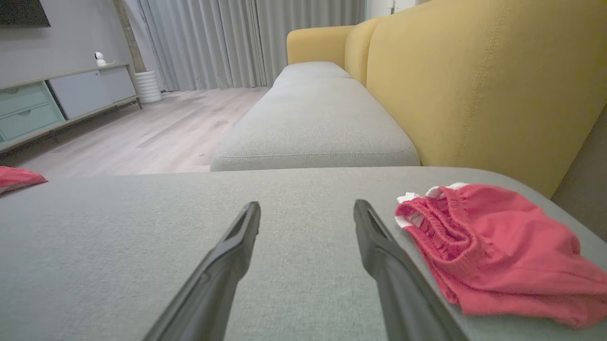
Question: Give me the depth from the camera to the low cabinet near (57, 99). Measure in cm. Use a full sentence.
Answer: Along the camera's viewing axis, the low cabinet near (57, 99) is 174.8 cm out.

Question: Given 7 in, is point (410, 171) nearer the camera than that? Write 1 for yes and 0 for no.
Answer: 0

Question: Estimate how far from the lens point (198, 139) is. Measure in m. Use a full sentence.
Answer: In this image, the depth of point (198, 139) is roughly 1.696 m.

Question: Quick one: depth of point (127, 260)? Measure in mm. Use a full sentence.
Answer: Along the camera's viewing axis, point (127, 260) is 250 mm out.

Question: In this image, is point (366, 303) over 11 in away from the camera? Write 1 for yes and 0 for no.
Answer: 0

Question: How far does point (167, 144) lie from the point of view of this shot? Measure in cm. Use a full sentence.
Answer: The depth of point (167, 144) is 164.6 cm.

